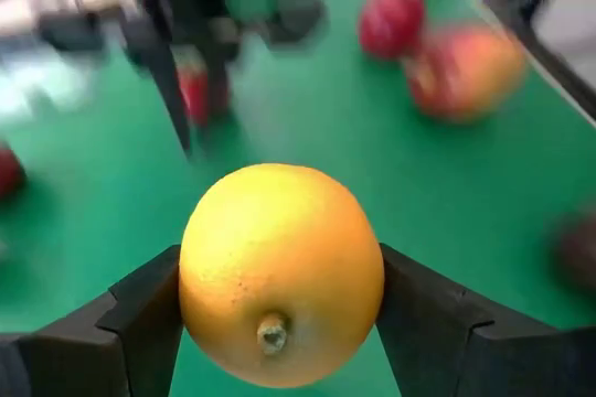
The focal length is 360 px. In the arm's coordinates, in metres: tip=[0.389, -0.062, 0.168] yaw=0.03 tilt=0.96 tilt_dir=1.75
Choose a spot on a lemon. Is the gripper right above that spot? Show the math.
Lemon: pixel (280, 274)
Where the gripper would land: (278, 264)
Offset right in the image ≈ 0.004 m
Offset up in the image ≈ -0.016 m
Image right, in the arm's axes = (cos(yaw), sin(yaw)) = (cos(0.03), sin(0.03)) = (1.000, 0.030)
Image up, in the arm's axes = (-sin(yaw), cos(yaw)) = (-0.030, 1.000)
Move = offset right × image right + offset up × image up = 0.004 × (1.000, 0.030) + (-0.016) × (-0.030, 1.000) = (0.004, -0.016) m
Goal = tip + move = (0.389, -0.062) + (0.004, -0.016) = (0.393, -0.078) m
Length of the move = √(0.004² + (-0.016)²) = 0.016 m
Lined up (within 0.02 m)? 0.016 < 0.02, so yes
